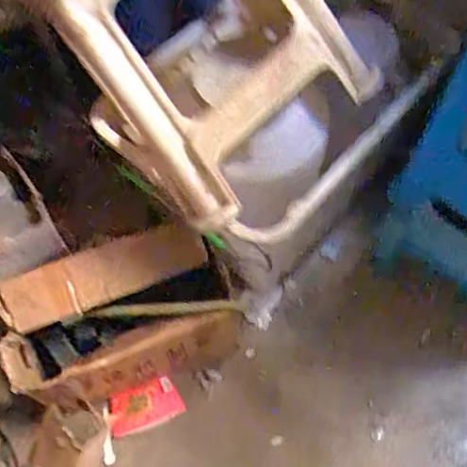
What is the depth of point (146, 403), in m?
1.131
